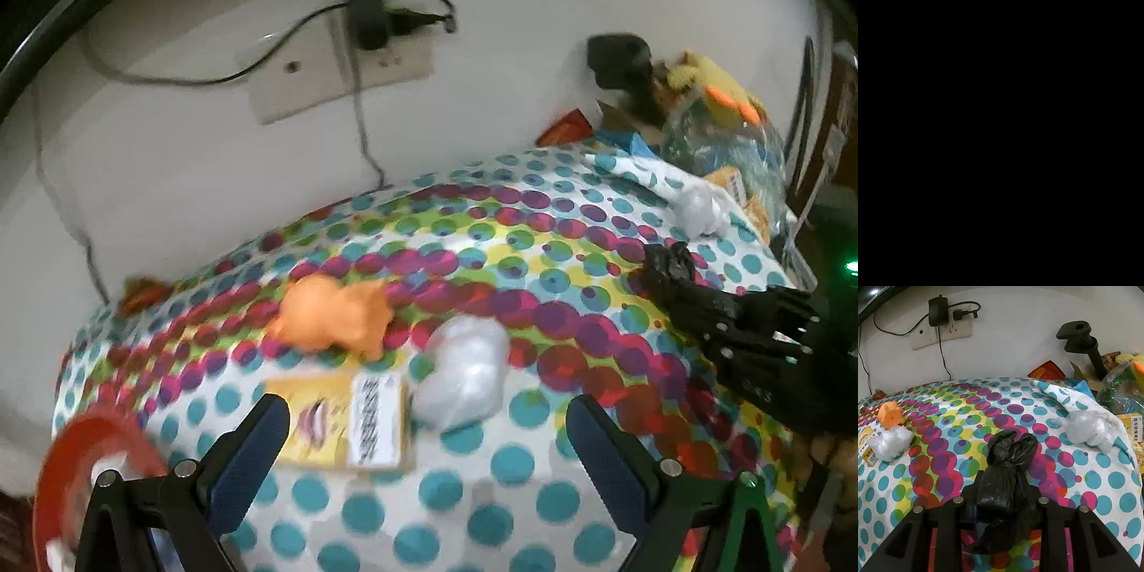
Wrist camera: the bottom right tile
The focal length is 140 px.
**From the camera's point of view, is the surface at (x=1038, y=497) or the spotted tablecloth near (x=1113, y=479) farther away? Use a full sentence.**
Seen from the camera, of the spotted tablecloth near (x=1113, y=479) and the surface at (x=1038, y=497) the further one is the spotted tablecloth near (x=1113, y=479).

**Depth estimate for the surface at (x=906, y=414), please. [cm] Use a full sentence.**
Seen from the camera, the surface at (x=906, y=414) lies at a depth of 24 centimeters.

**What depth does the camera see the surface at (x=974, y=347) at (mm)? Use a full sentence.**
The camera sees the surface at (x=974, y=347) at a depth of 277 millimeters.

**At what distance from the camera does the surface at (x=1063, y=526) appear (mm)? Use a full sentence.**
From the lens, the surface at (x=1063, y=526) is about 48 millimeters away.

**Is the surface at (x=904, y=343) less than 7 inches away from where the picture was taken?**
no

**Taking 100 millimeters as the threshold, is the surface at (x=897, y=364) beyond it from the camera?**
yes

